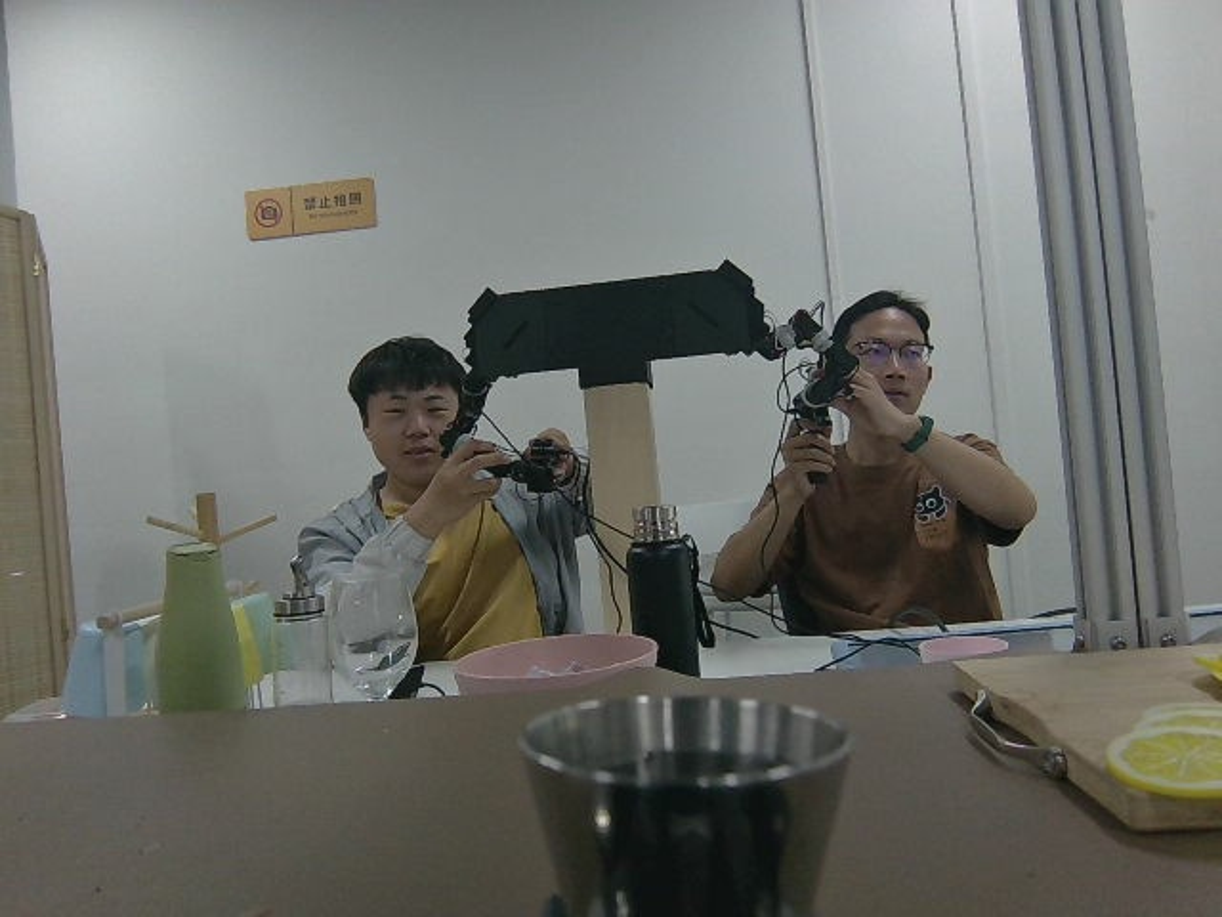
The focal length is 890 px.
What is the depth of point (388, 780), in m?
0.499
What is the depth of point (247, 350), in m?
2.733
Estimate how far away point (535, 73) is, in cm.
266.3
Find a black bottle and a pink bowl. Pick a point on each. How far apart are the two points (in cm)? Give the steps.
Black bottle: pixel (659, 554), depth ≈ 95.5 cm
Pink bowl: pixel (566, 660), depth ≈ 93.6 cm
Difference in the image plane ≈ 14.7 cm
Depth difference = 95.5 - 93.6 = 1.9 cm
Straight-line distance = √(difference in the image plane² + depth difference²) = √(14.7² + 1.9²) = 14.8 cm
